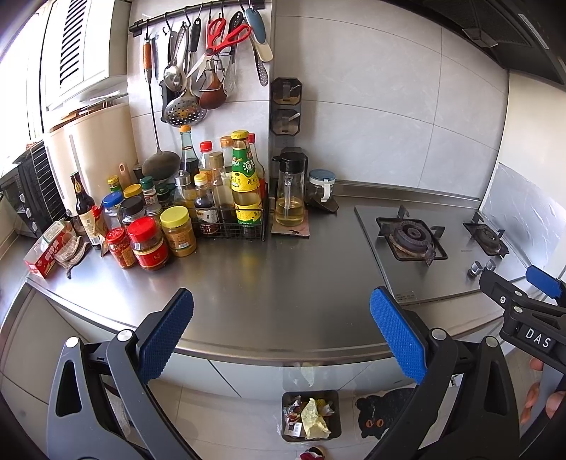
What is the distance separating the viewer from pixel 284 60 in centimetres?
51.5

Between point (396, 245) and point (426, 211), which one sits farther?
point (426, 211)

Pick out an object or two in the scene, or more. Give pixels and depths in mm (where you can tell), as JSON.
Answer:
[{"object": "small lidded jar", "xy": [321, 187], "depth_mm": 643}, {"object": "wall rail", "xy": [205, 7]}, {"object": "steel counter", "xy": [283, 282], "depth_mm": 446}, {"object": "small dark trash bin", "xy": [311, 415]}, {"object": "oil jug", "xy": [289, 194], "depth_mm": 540}]

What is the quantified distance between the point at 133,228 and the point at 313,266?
16.23 inches

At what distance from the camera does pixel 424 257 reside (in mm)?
487

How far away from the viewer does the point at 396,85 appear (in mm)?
535

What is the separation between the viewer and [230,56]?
38.6 cm

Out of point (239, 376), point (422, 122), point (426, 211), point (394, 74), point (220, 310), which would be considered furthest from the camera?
point (426, 211)

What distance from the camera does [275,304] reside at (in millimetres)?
400

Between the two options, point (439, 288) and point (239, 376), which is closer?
point (439, 288)

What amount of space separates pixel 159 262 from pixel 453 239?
862mm

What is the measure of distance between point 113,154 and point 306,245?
24.20 inches

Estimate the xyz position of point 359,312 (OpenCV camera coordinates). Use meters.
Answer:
(0.149, 0.167, 0.384)

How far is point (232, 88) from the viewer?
0.458 metres

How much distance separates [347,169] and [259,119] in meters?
0.368

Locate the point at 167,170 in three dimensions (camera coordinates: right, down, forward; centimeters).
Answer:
(-32.2, -16.0, 53.3)

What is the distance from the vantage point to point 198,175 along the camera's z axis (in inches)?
18.65

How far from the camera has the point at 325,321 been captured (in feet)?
1.218
